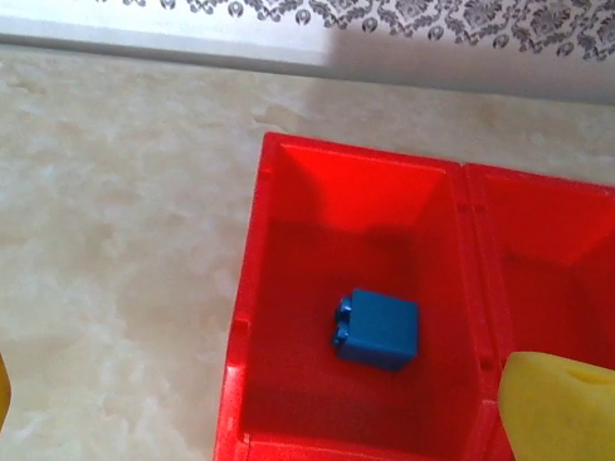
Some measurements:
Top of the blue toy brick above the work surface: 1.4 inches.
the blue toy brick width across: 1.8 inches.
